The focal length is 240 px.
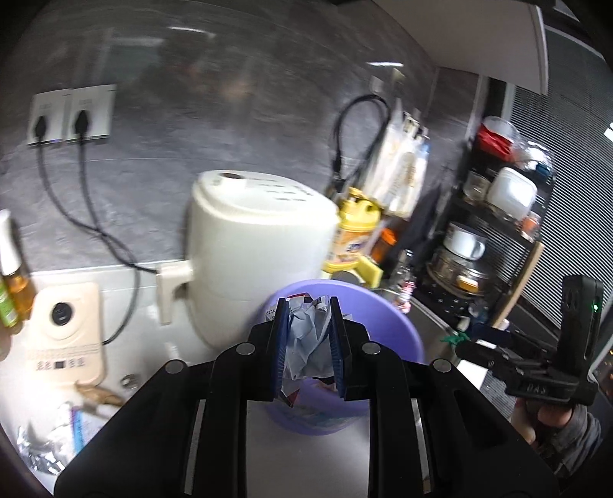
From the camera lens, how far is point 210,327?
32.4cm

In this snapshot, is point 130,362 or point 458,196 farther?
point 458,196

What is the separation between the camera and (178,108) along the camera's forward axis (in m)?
0.299

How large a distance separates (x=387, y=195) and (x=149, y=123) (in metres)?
0.584

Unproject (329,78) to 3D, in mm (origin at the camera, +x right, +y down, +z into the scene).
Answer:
(51, -366, 419)

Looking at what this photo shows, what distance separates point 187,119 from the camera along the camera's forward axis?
32.0 centimetres

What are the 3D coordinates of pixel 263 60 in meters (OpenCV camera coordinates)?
(-0.077, -0.341, 0.328)

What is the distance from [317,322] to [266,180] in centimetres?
31.5

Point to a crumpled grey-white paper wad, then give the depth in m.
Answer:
(306, 340), 0.109 m

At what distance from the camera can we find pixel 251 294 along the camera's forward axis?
0.289m

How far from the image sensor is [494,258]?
0.657 meters

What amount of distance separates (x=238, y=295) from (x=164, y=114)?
31.4cm

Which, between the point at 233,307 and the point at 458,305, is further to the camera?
the point at 458,305

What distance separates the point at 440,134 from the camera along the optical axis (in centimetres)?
63.2

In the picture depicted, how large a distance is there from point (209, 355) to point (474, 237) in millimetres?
732

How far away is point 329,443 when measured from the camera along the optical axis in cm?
24.8

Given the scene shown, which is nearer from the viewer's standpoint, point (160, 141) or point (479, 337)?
point (479, 337)

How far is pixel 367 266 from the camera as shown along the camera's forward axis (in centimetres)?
66.8
